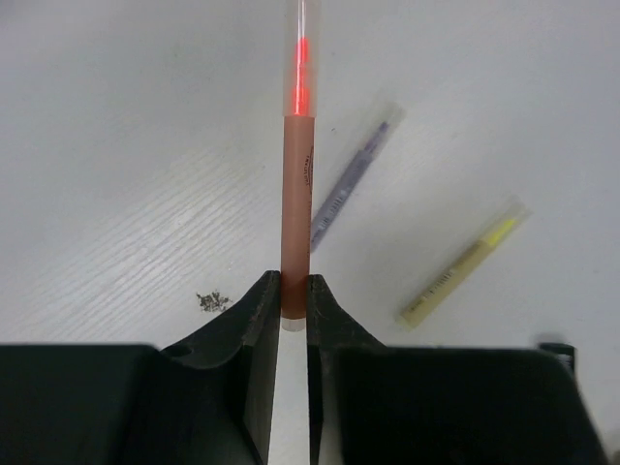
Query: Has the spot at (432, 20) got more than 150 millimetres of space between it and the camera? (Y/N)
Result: Y
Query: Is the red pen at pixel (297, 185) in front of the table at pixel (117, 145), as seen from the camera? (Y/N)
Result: Y
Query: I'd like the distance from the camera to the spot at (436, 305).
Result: 259 millimetres
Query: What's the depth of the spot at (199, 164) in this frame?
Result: 248 millimetres
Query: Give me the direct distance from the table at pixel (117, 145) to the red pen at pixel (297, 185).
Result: 168 millimetres
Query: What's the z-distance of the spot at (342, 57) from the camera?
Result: 253 millimetres
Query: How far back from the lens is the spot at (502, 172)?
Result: 261 millimetres
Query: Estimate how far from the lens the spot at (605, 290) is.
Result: 267 millimetres
